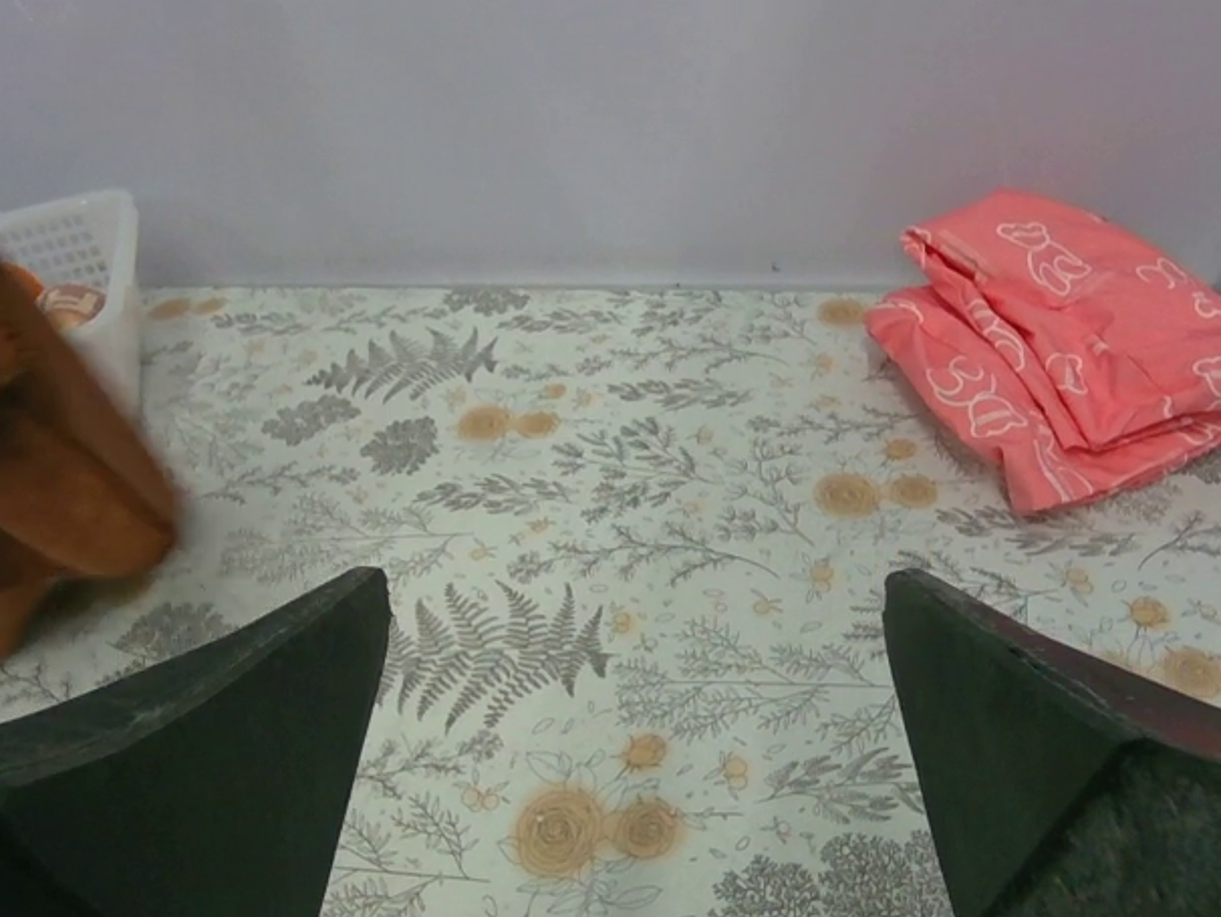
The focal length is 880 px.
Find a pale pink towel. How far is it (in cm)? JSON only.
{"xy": [1097, 369], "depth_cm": 51.9}
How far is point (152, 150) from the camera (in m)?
0.760
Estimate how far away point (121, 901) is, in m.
0.074
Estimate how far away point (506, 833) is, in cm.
41.0
